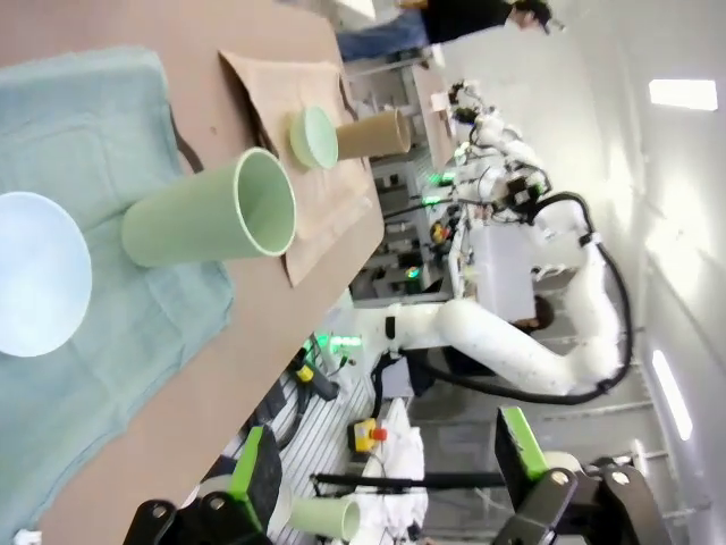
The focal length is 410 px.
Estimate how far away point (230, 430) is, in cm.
47.5
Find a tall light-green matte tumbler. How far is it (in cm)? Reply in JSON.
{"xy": [210, 212], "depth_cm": 29.0}
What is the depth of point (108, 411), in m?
0.302
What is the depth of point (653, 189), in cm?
307.6
